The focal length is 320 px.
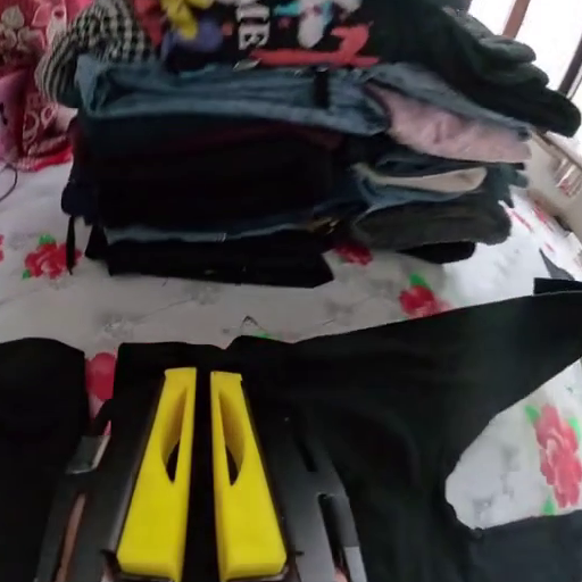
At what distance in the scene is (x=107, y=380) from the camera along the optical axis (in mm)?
255

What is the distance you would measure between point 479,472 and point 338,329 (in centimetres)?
25.8

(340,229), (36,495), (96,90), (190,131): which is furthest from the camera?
(340,229)

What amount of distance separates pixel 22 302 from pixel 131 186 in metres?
0.18

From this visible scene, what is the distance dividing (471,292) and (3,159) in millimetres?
935

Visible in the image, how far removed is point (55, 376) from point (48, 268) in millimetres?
173

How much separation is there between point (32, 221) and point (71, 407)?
12.63 inches

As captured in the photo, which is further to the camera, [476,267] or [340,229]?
[476,267]

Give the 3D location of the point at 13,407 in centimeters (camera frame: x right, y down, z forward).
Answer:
(-22.4, 8.5, 18.1)

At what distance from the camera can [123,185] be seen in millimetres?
272

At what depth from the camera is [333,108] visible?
31.1 cm

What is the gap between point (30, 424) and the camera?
183 mm

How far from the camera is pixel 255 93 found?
27.1 cm

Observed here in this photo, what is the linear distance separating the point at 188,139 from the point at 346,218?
8.96 inches

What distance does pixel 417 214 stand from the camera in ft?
1.66

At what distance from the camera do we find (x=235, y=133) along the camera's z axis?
0.28m

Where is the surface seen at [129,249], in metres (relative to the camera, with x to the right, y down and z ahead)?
(-0.178, -0.054, 0.333)

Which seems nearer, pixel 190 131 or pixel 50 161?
pixel 190 131

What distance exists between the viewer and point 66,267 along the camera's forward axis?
0.33 m

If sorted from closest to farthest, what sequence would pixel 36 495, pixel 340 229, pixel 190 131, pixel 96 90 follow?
pixel 36 495
pixel 96 90
pixel 190 131
pixel 340 229

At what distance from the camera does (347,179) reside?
0.40m

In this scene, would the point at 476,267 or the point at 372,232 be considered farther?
the point at 476,267

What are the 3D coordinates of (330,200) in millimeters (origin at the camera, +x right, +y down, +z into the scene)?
(48, -107, 384)
